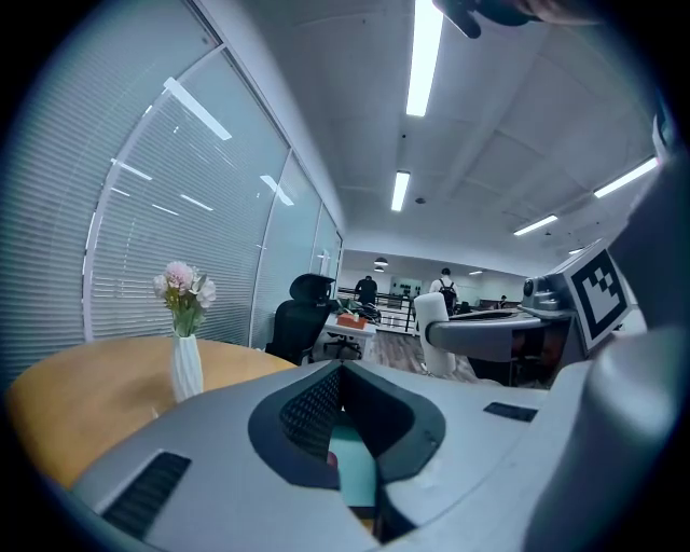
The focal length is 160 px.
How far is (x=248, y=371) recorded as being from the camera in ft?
1.711

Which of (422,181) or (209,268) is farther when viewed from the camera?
(422,181)

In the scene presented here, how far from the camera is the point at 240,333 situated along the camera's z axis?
3.828 ft

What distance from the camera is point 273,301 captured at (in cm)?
160.2

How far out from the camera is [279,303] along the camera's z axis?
67.96 inches

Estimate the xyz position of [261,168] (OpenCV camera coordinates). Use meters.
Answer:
(-0.702, -0.885, 1.104)

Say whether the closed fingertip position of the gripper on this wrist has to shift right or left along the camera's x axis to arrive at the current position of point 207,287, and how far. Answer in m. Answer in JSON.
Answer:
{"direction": "left", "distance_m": 0.323}

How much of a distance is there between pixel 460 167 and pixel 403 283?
130.06 inches

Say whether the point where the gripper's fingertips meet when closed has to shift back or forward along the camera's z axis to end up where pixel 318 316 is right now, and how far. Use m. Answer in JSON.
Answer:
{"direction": "forward", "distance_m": 0.895}

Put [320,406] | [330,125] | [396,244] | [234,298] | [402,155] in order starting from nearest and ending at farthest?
1. [320,406]
2. [234,298]
3. [330,125]
4. [402,155]
5. [396,244]

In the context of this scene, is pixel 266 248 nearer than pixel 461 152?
Yes

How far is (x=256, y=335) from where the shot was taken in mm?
1352

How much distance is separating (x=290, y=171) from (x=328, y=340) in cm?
277.6

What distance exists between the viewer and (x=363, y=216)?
13.835 ft

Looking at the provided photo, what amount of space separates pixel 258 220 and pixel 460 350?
1476 millimetres

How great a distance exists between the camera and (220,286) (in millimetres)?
939

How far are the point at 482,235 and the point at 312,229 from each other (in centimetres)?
457.7

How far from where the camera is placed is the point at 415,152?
8.422 feet

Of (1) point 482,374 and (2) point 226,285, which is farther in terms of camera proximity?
(2) point 226,285

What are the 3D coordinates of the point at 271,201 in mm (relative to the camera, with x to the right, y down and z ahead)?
(-689, -685, 1324)

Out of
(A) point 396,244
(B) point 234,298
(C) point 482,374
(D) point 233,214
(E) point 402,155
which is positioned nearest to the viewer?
(C) point 482,374

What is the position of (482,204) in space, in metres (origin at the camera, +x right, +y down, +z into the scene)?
(3.688, -1.971, 3.476)

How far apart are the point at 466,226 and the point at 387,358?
3.967 m

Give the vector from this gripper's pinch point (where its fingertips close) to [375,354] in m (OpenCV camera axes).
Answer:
(0.531, 1.416, 2.766)

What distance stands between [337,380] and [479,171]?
4391 mm

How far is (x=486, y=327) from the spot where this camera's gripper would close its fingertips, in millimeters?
106

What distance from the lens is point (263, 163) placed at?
1107mm
